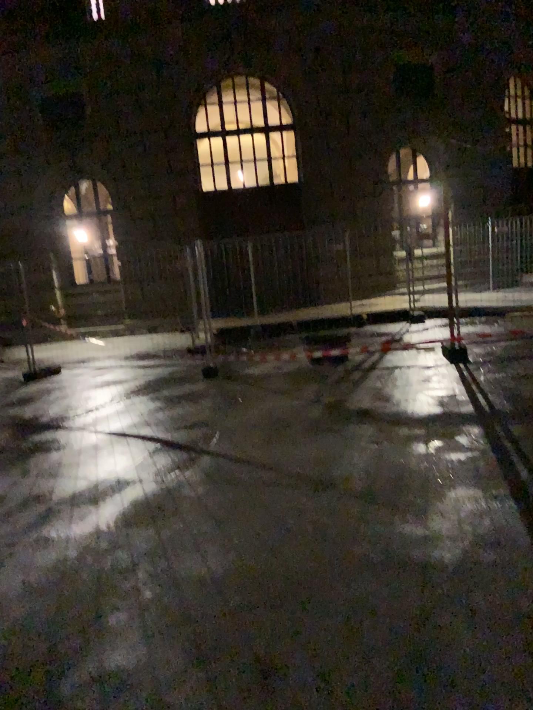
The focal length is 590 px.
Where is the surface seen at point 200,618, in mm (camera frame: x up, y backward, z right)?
(-1151, -2510, -277)

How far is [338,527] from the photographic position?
3.31 meters

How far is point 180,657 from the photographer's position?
88.1 inches

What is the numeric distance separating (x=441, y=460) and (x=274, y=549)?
173 centimetres

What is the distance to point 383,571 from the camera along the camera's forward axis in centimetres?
277

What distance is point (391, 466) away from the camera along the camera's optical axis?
4.27 metres

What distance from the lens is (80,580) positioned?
2977 millimetres

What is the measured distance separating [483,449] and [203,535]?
2.29 metres

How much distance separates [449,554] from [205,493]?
5.63 feet

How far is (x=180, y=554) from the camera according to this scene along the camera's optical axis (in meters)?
3.13

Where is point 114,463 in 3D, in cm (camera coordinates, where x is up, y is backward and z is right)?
(-95, -483, -124)

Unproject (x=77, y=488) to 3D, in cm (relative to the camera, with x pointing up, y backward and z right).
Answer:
(-103, -434, -137)

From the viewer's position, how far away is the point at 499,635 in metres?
2.23

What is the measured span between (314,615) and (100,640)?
0.88 m

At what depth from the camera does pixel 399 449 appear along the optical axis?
463 cm

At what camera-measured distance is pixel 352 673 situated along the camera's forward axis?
2076 millimetres
